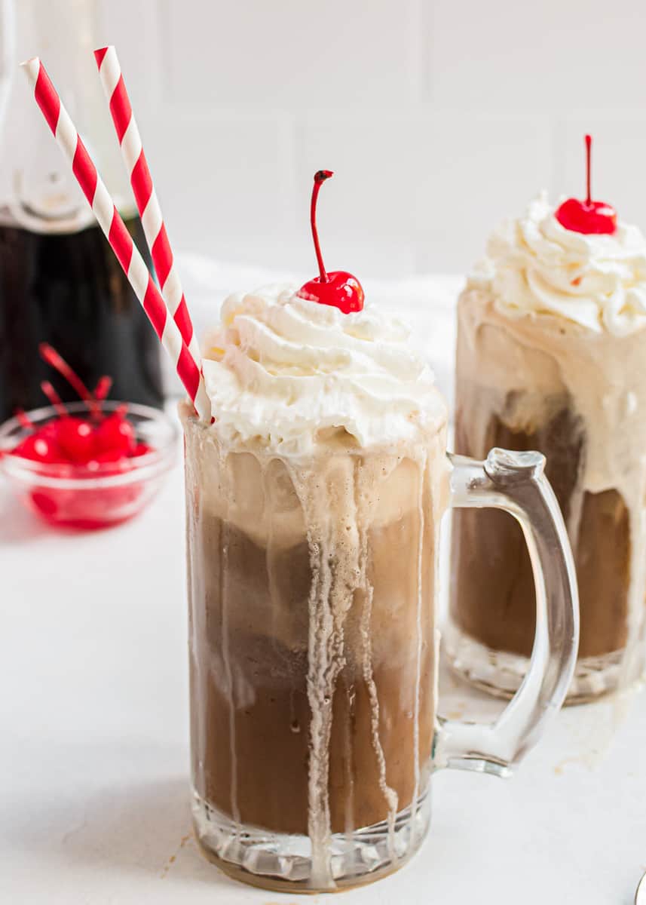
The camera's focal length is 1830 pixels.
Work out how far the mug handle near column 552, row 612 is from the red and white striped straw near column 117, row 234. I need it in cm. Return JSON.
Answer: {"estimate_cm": 19.3}
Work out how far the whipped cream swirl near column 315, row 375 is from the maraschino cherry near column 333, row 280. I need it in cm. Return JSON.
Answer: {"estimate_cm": 3.8}
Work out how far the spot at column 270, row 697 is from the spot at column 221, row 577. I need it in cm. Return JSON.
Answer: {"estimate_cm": 4.2}
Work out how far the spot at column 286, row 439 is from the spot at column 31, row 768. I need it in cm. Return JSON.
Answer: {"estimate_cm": 19.0}
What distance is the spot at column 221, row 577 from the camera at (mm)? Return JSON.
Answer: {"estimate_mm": 583}
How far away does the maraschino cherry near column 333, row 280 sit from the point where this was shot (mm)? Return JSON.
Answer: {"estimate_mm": 587}
